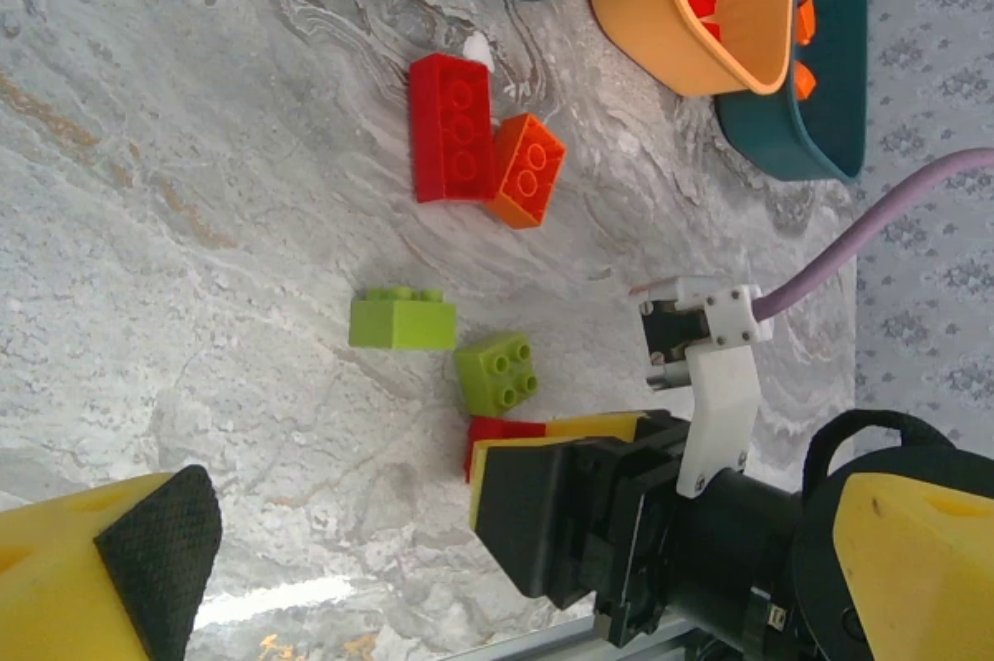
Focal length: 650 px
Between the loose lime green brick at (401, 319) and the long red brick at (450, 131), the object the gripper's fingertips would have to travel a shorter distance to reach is the loose lime green brick.
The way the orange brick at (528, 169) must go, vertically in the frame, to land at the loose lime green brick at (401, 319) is down.
